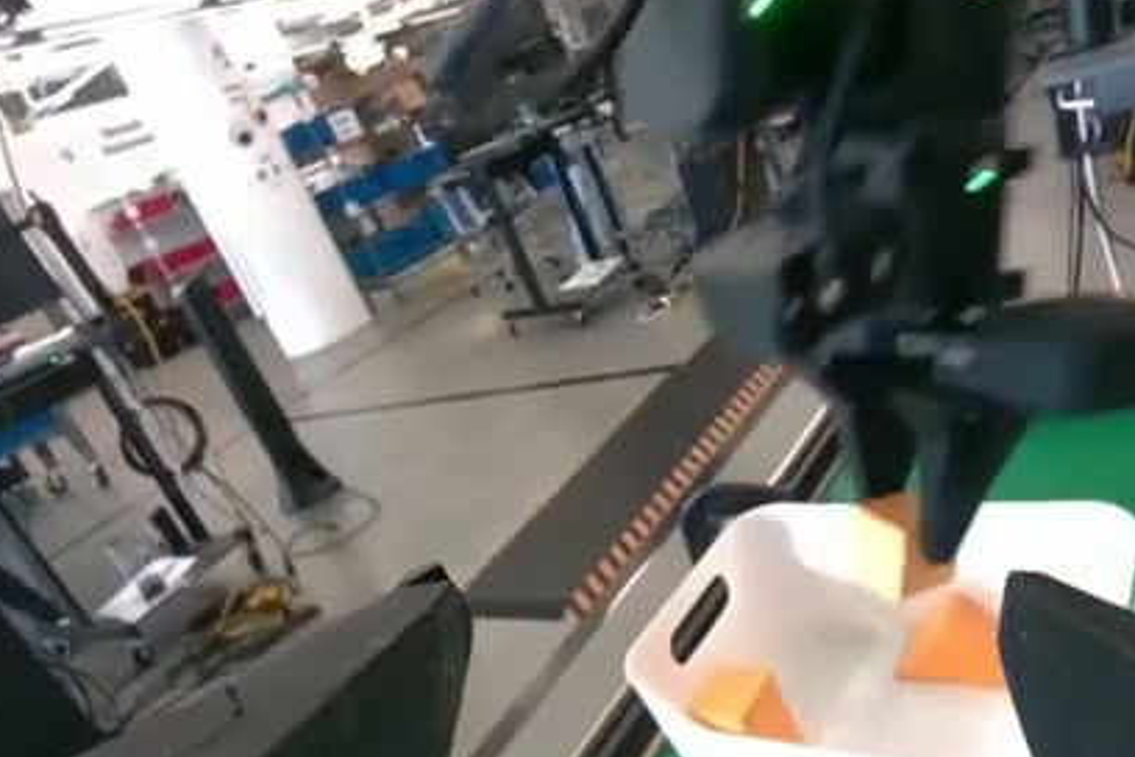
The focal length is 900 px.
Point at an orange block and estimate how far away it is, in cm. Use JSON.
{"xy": [738, 705], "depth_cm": 38.3}
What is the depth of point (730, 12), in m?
0.238
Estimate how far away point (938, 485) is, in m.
0.322
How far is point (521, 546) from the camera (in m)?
2.804
